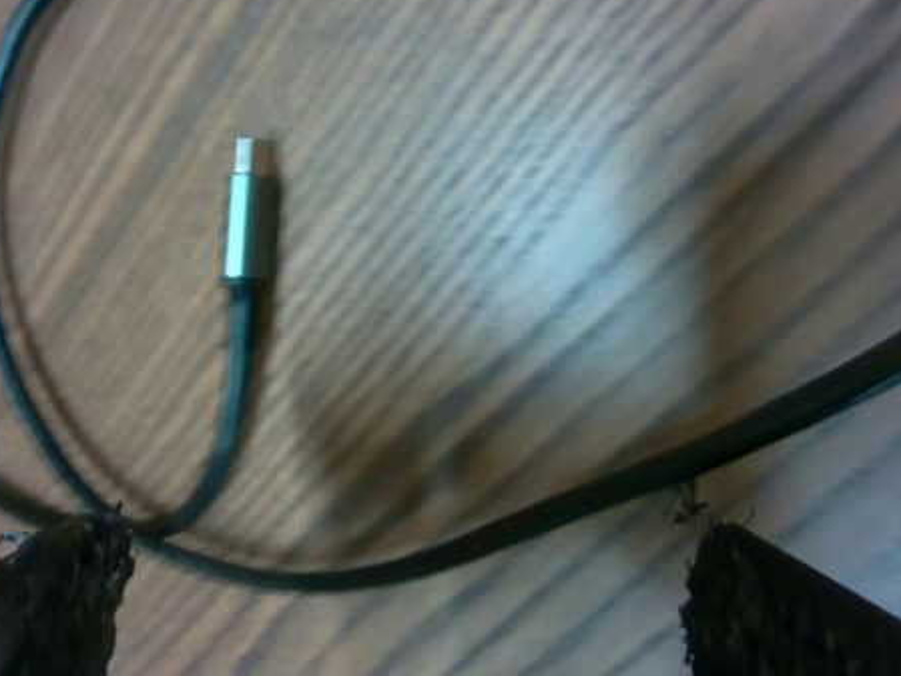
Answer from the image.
| planar gripper move to the silver-tipped plug at x=253, y=181 | Left: 3.3 cm and up: 4.1 cm |
| depth to the silver-tipped plug at x=253, y=181 | 13.1 cm |
